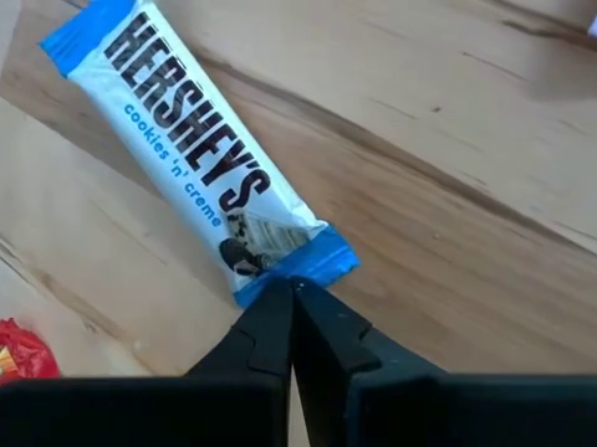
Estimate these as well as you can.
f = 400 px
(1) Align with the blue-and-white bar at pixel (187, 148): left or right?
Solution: Left.
